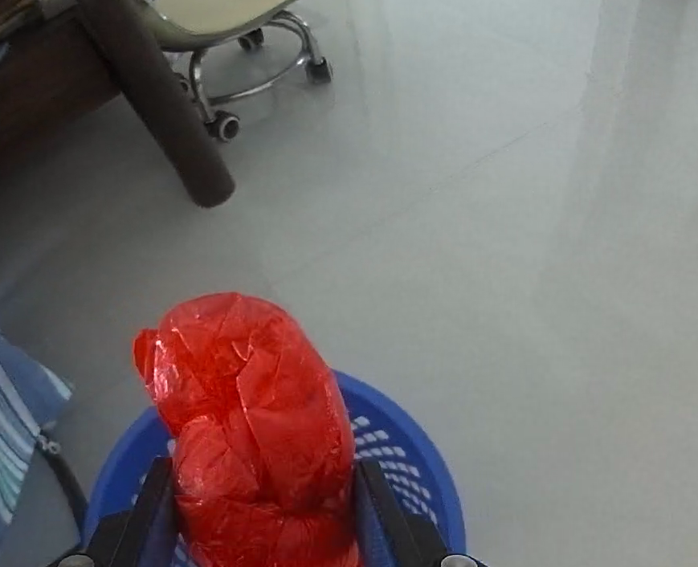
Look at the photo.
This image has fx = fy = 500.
- What's the distance to the surface at (665, 280) from the camera position?
(A) 358 millimetres
(B) 623 millimetres
- B
- What depth would a depth sensor at the camera report for the surface at (500, 542)?
(A) 469 millimetres
(B) 227 millimetres
(C) 673 millimetres
(D) 326 millimetres
- A
- What distance separates the surface at (355, 165) from the camera?
(A) 1695 millimetres
(B) 779 millimetres
(C) 528 millimetres
(D) 1149 millimetres
- B
- Depth estimate for the surface at (548, 50), please.
(A) 2618 millimetres
(B) 1569 millimetres
(C) 940 millimetres
- C
